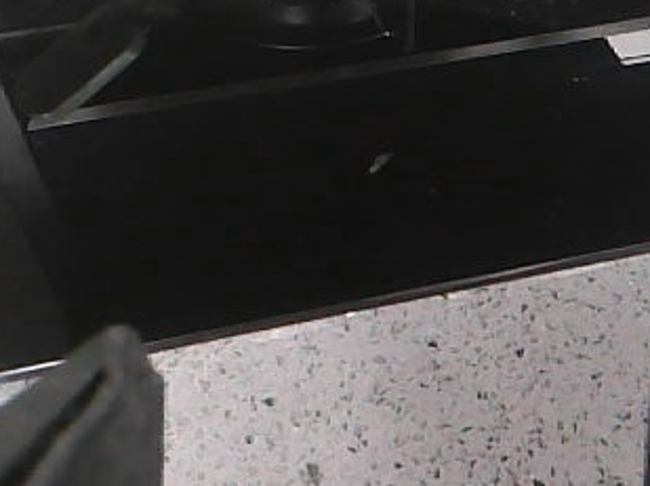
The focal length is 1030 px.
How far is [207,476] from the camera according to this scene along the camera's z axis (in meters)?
0.273

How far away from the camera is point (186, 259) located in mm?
303

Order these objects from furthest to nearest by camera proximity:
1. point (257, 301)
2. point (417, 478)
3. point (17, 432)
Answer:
point (257, 301) → point (417, 478) → point (17, 432)

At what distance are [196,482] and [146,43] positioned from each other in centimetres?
15.0

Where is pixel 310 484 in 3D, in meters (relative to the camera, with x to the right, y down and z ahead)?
(-0.003, 0.062, 0.270)

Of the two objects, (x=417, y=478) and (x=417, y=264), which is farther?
(x=417, y=264)

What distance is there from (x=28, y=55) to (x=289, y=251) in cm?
11.6

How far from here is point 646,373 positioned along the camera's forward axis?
0.281 meters

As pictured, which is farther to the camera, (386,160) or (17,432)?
(386,160)

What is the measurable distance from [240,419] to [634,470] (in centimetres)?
10.4

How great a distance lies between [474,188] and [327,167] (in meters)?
0.046

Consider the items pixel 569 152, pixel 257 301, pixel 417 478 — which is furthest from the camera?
pixel 569 152

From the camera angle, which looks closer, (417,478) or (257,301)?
(417,478)

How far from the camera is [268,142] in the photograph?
0.324 m

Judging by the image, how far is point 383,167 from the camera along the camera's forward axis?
0.317 meters

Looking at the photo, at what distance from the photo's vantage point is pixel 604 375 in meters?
0.282

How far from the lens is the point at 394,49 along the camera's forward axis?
343mm

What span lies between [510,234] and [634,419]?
0.064 metres

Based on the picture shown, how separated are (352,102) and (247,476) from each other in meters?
0.124

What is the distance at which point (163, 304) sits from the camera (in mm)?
296

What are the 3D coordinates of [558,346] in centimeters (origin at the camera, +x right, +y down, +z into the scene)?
(6.5, 2.9, 28.7)

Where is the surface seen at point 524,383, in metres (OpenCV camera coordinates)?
(0.055, 0.039, 0.281)

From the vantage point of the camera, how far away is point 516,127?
324mm
